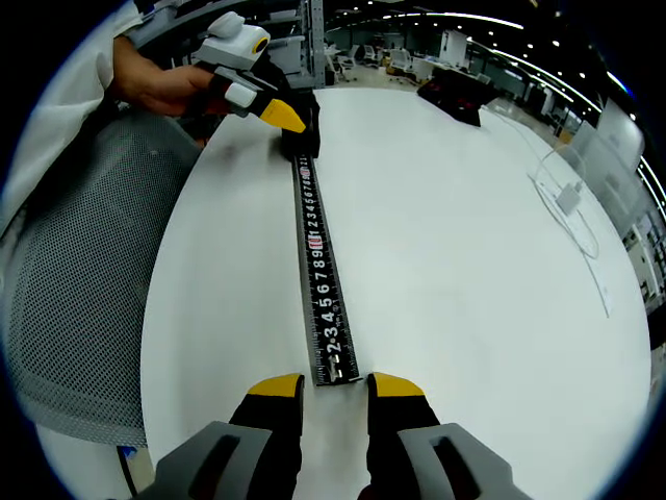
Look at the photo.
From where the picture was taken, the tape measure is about 14 cm away.
